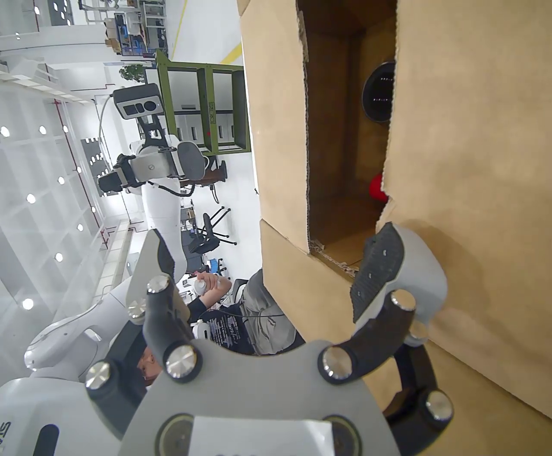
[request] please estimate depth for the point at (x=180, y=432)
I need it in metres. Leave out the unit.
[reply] 0.046
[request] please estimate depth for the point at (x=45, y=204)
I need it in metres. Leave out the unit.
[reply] 4.052
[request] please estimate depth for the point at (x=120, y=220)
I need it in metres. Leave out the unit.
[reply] 5.723
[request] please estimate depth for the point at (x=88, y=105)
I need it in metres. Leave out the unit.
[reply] 4.993
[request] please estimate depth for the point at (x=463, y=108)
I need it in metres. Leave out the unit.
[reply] 0.066
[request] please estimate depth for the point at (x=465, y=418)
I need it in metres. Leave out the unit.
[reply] 0.089
